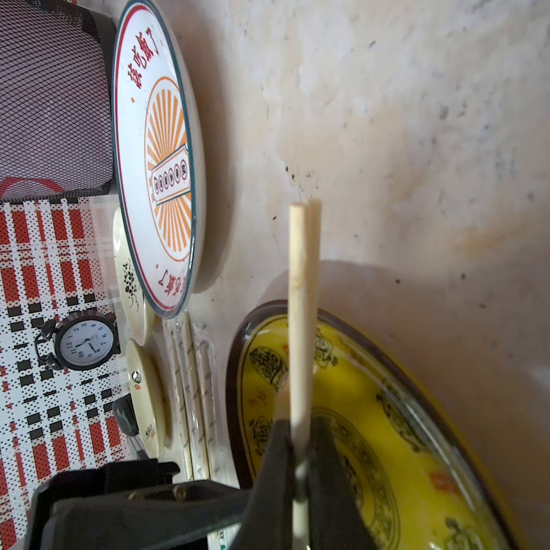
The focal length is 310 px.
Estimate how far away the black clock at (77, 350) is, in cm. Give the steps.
True size: about 10.9 cm
Opposite edges: (72, 313), (81, 370)
Apparent size = sqrt((81 - 72)^2 + (370 - 313)^2) = 58 px
Depth = focal length * true size / apparent size = 310 * 10.9 / 58 = 58.3 cm
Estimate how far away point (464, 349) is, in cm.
8.6
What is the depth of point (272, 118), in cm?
14.2
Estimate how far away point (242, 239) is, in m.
0.177
